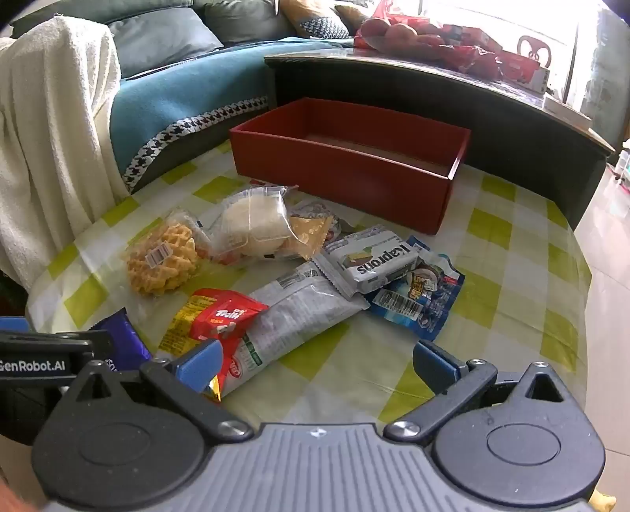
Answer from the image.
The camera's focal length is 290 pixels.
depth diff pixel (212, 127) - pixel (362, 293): 0.202 metres
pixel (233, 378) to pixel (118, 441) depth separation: 0.155 metres
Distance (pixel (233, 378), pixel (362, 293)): 0.118 metres
